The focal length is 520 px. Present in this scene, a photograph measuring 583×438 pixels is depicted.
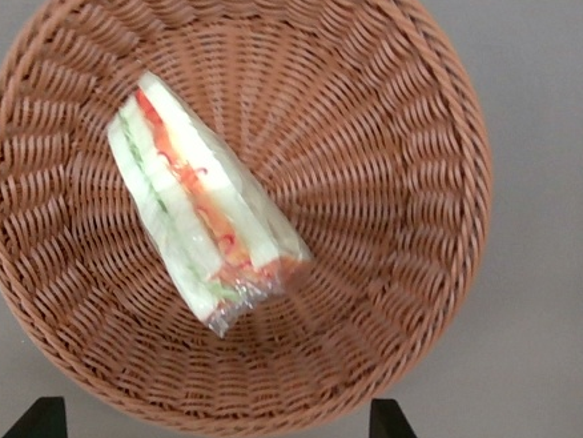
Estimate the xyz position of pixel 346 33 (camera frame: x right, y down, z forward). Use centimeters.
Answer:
(3.1, -10.6, 30.3)

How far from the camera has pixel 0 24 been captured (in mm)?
314

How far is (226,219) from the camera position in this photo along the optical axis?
23.2cm

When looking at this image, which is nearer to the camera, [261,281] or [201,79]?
[261,281]

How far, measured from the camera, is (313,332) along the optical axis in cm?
35.2

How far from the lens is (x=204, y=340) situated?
35.0 centimetres

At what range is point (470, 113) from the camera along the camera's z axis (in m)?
0.285

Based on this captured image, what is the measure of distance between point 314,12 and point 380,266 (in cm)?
16.3

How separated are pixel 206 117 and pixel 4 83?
11.3 cm

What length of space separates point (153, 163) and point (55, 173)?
9.2cm

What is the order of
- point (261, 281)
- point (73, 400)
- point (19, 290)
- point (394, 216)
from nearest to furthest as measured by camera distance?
point (261, 281) → point (19, 290) → point (394, 216) → point (73, 400)

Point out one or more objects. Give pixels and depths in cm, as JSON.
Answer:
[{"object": "pale triangular wrapped sandwich", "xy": [200, 213], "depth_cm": 23.7}, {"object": "round reddish-brown wicker basket", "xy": [69, 63], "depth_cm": 28.9}]

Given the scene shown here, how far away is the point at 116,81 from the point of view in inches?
12.39

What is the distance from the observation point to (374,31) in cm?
28.9

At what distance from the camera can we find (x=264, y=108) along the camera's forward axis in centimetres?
32.0

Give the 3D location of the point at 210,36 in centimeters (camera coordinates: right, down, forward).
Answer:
(-4.9, -11.0, 31.2)

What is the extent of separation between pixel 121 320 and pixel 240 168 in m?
0.151

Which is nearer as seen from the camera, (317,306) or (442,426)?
(317,306)
